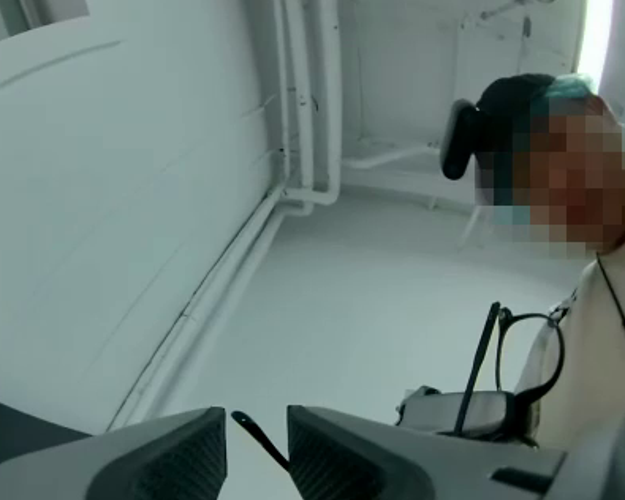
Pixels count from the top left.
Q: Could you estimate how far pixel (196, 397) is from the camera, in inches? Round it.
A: ~35 inches.
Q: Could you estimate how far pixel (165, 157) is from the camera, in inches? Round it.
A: ~30 inches.
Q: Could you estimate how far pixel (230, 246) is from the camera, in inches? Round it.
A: ~52 inches.
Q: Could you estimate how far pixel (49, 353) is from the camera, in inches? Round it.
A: ~14 inches.
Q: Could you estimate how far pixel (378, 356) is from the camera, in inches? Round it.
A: ~47 inches.
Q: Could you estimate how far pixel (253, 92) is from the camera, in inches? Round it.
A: ~53 inches.
